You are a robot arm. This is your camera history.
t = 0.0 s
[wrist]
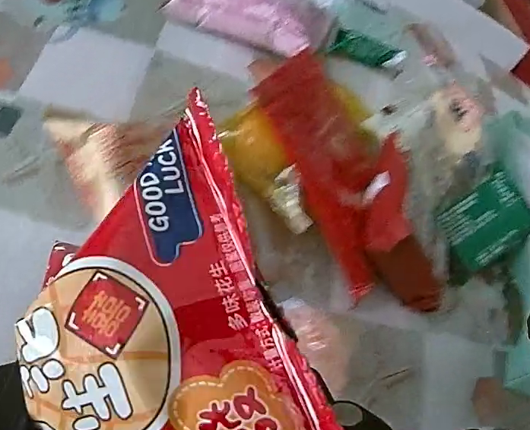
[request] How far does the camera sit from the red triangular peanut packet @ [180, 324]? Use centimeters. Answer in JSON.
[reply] {"value_cm": 7.3}
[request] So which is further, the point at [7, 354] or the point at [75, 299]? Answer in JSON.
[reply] {"value": "point at [7, 354]"}
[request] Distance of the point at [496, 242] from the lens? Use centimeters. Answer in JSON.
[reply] {"value_cm": 26.0}
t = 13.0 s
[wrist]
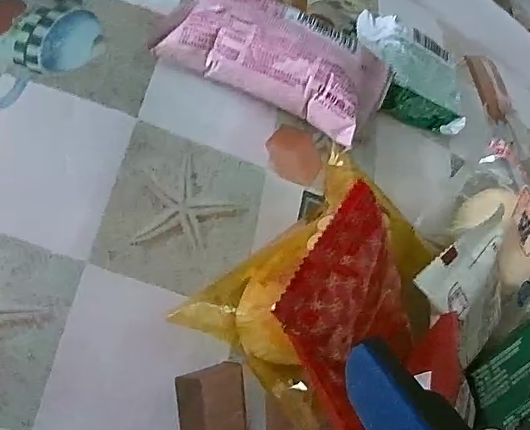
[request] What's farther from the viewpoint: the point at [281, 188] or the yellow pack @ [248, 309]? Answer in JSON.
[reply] {"value": "point at [281, 188]"}
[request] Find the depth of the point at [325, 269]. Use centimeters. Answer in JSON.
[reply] {"value_cm": 13.5}
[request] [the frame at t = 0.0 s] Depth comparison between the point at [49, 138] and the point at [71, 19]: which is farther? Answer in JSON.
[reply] {"value": "point at [71, 19]"}
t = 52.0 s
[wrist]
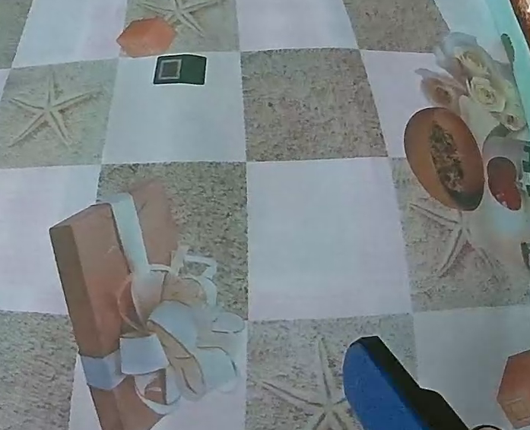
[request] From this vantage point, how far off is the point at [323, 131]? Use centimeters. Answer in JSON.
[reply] {"value_cm": 20.3}
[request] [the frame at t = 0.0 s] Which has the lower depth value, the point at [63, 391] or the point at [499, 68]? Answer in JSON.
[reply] {"value": "point at [63, 391]"}
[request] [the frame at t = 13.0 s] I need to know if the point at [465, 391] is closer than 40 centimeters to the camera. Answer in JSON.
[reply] {"value": true}
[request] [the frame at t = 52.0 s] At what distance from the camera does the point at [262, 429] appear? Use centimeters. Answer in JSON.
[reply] {"value_cm": 15.0}
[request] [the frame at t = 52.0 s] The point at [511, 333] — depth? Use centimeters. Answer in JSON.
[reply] {"value_cm": 16.7}
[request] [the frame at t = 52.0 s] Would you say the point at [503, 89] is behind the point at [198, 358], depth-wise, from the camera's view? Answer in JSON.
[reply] {"value": true}
